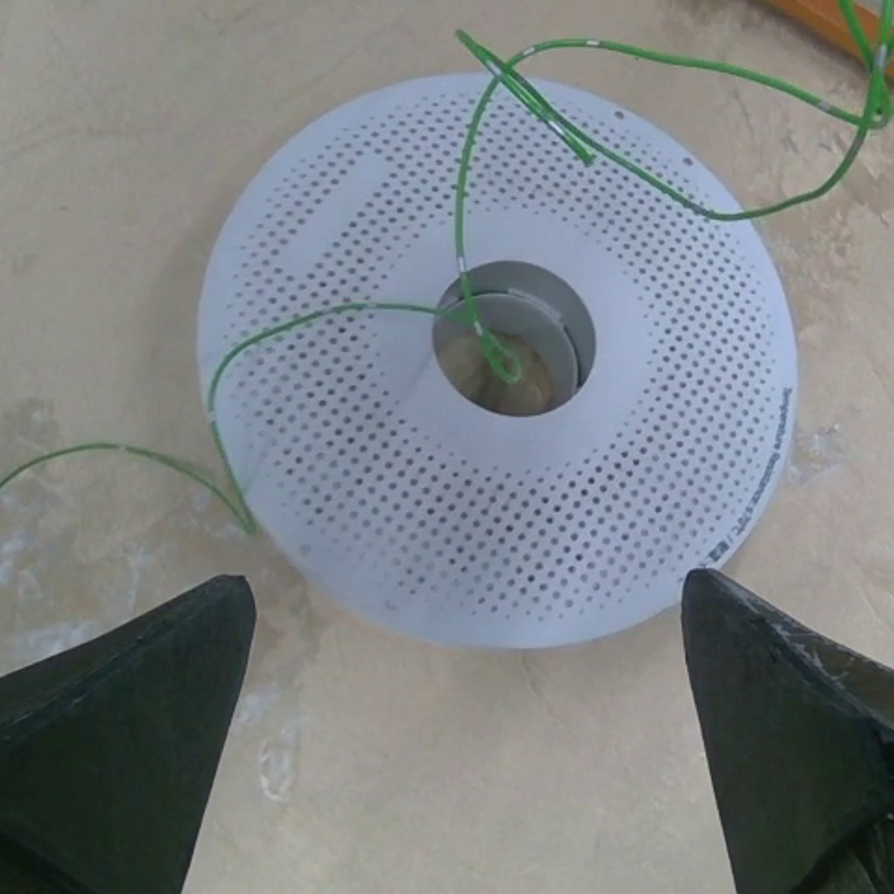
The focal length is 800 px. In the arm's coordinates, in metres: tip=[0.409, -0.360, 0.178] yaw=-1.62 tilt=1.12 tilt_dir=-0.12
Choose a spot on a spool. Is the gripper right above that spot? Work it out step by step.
Spool: at (500, 516)
Spot straight below the gripper: (434, 627)
Offset right in the picture ~ 0.019 m
Offset up in the picture ~ 0.034 m
Picture right, in the arm's axes = (cos(yaw), sin(yaw)) = (cos(-1.62), sin(-1.62)) = (-0.049, -0.999)
Picture up, in the arm's axes = (-sin(yaw), cos(yaw)) = (0.999, -0.049)
Move = offset right * picture right + offset up * picture up = 0.019 * (-0.049, -0.999) + 0.034 * (0.999, -0.049) = (0.033, -0.021) m
Goal = tip + move = (0.409, -0.360) + (0.033, -0.021) = (0.442, -0.381) m
Distance to move = sqrt(0.033**2 + (-0.021)**2) = 0.039 m
Lined up (within 0.02 m)? 0.039 >= 0.02, so no
